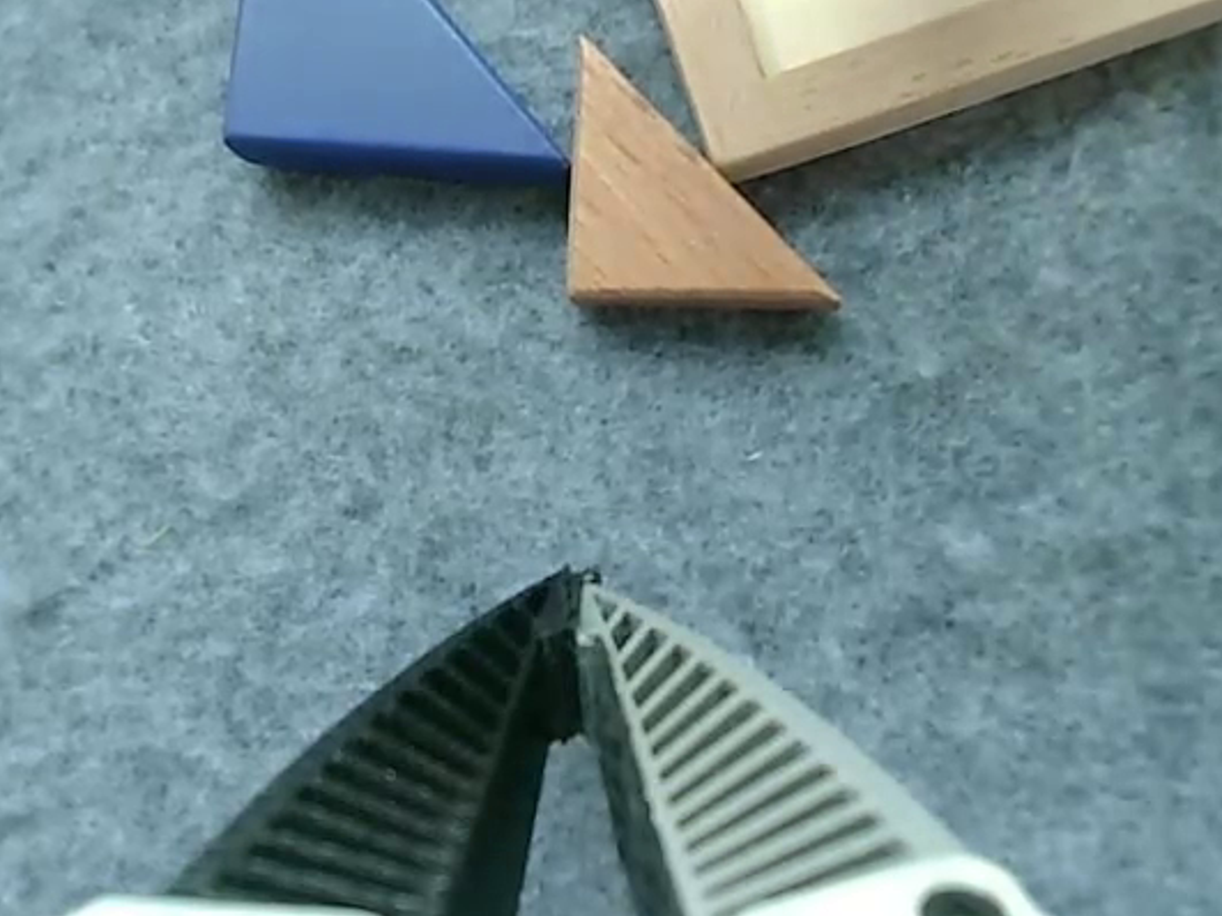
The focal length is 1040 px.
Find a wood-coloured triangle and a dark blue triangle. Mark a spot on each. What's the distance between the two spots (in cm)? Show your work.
Wood-coloured triangle: at (657, 210), depth ≈ 13.0 cm
Dark blue triangle: at (371, 60), depth ≈ 13.7 cm
Offset across the image ≈ 4.3 cm
Depth offset = 13.7 - 13.0 = 0.7 cm
Straight-line distance = √(offset across the image² + depth offset²) = √(4.3² + 0.7²) = 4.4 cm
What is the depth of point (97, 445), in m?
0.15
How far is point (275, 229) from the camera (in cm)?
14.7
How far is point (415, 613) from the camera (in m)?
0.14
